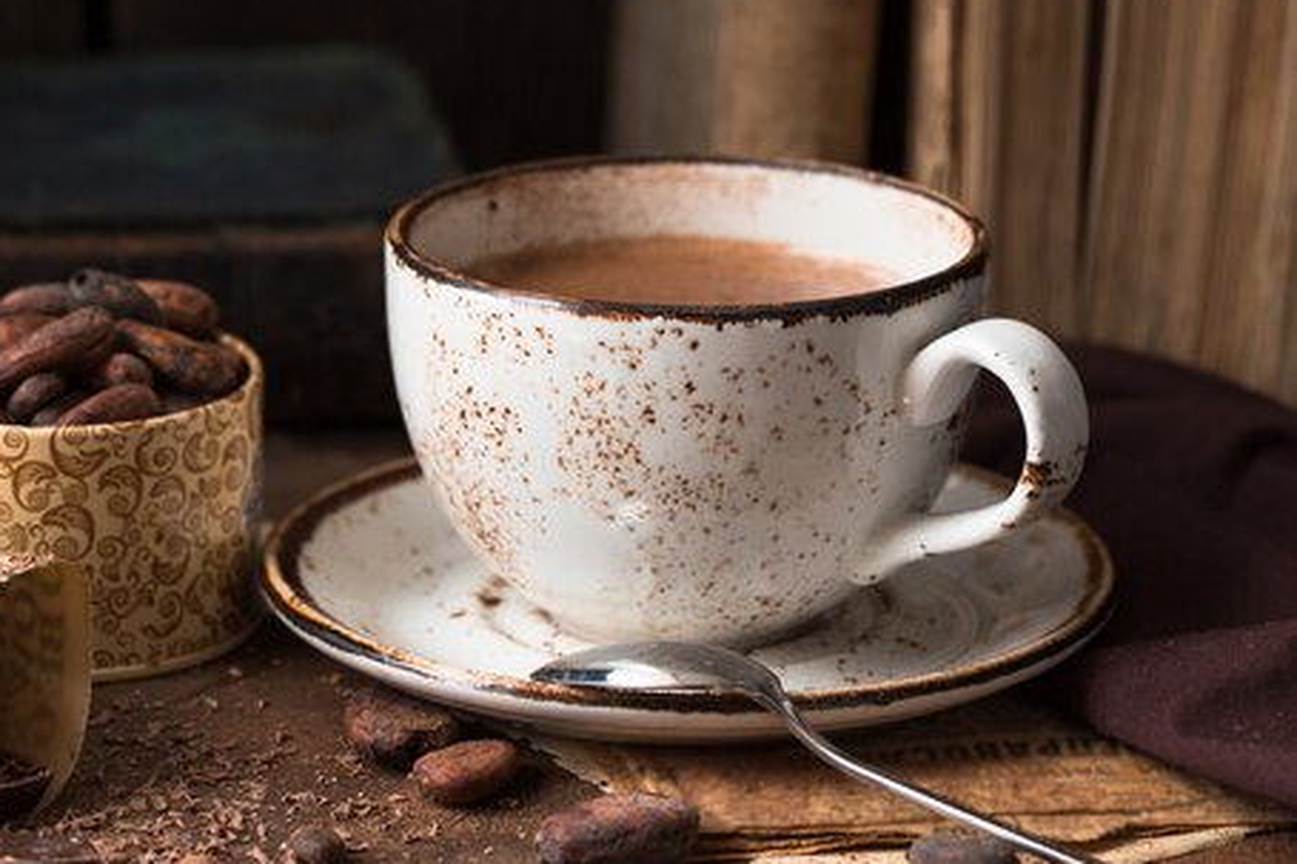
<question>What size is the hot chocolate in cup along its longest edge? Tell me briefly.</question>
<answer>12.1 cm end to end.</answer>
<question>What size is the ceramic saucer along its longest edge? Tell me briefly.</question>
<answer>15.1 cm end to end.</answer>
<question>Determine the distance from the ceramic saucer near (833, 671) to the hot chocolate in cup near (705, 386). Answer in a sentence.</question>
<answer>That's roughly 6.7 cm.</answer>
